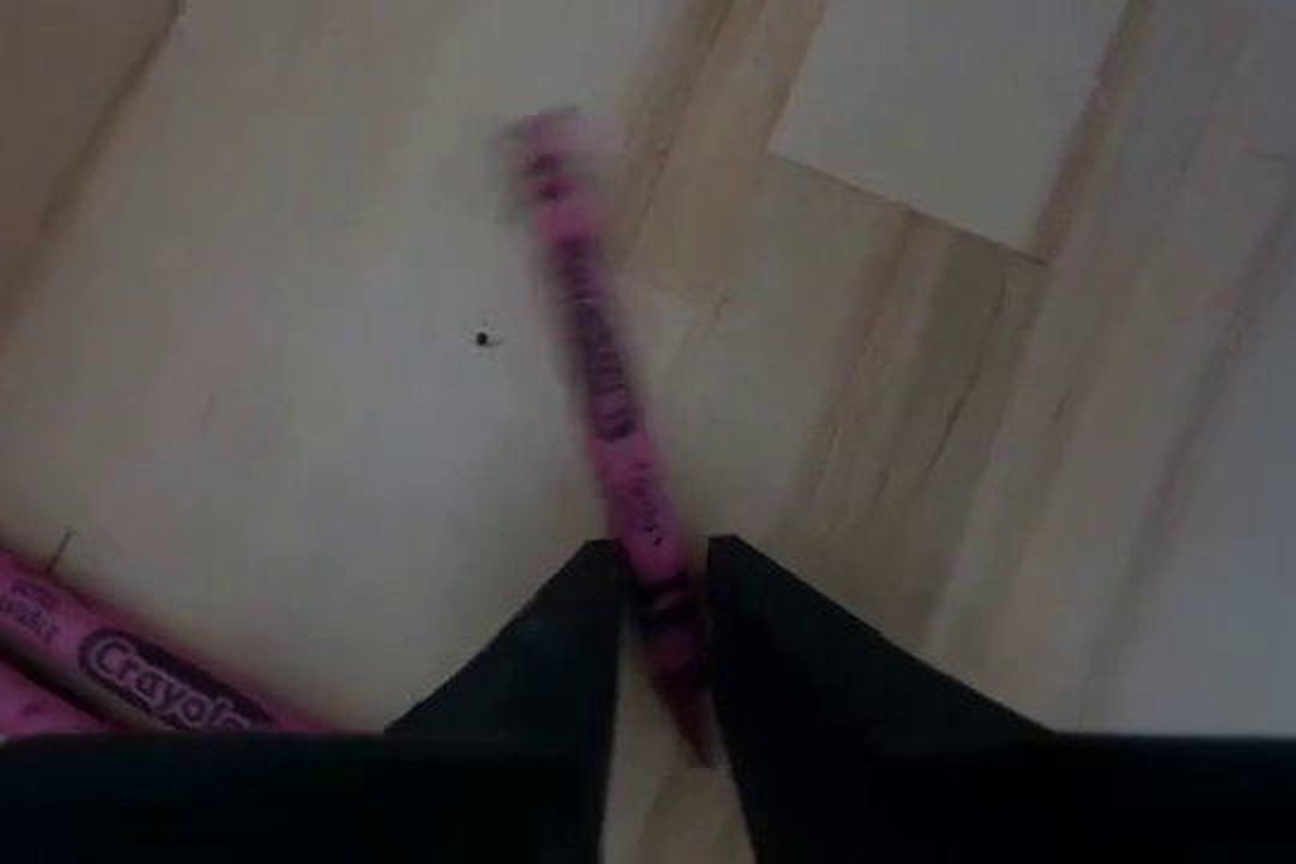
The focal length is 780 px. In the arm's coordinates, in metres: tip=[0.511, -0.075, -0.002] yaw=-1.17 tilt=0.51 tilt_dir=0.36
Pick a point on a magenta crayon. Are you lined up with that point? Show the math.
Magenta crayon: at (589, 361)
Going straight down, the gripper lands at: (661, 568)
Gap right in the picture ≈ -0.011 m
Gap up in the picture ≈ 0.028 m
Picture right, in the arm's axes = (cos(yaw), sin(yaw)) = (cos(-1.17), sin(-1.17)) = (0.390, -0.921)
Picture up, in the arm's axes = (-sin(yaw), cos(yaw)) = (0.921, 0.390)
Move = gap right × picture right + gap up × picture up = -0.011 × (0.390, -0.921) + 0.028 × (0.921, 0.390) = (0.021, 0.021) m
New position = tip + move = (0.511, -0.075) + (0.021, 0.021) = (0.532, -0.054) m
Length of the move = √(0.021² + 0.021²) = 0.030 m
Lined up (within 0.02 m)? 0.030 ≥ 0.02, so no
